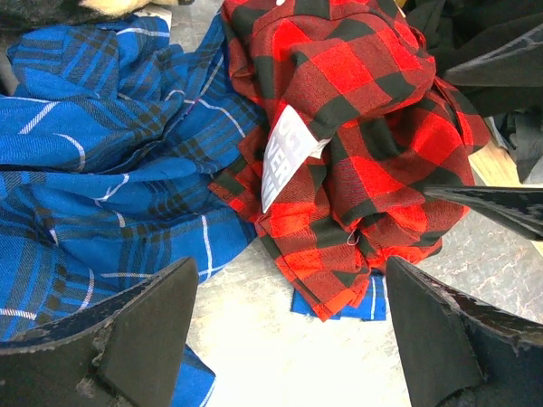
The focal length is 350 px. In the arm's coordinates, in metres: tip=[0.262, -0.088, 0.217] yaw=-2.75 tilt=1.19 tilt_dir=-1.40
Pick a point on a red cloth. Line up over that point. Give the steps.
Red cloth: pixel (347, 62)
Going straight down, the gripper lands at: (186, 288)
Gap right in the image ≈ 0.076 m
Gap up in the image ≈ 0.161 m
Image right, in the arm's axes = (cos(yaw), sin(yaw)) = (cos(-2.75), sin(-2.75)) = (-0.924, -0.382)
Image up, in the arm's axes = (-sin(yaw), cos(yaw)) = (0.382, -0.924)
Move = gap right × image right + gap up × image up = 0.076 × (-0.924, -0.382) + 0.161 × (0.382, -0.924) = (-0.009, -0.178) m
Goal = tip + move = (0.262, -0.088) + (-0.009, -0.178) = (0.253, -0.266) m
Length of the move = √((-0.009)² + (-0.178)²) = 0.178 m
Already lined up (within 0.02 m)? 0.178 ≥ 0.02, so no
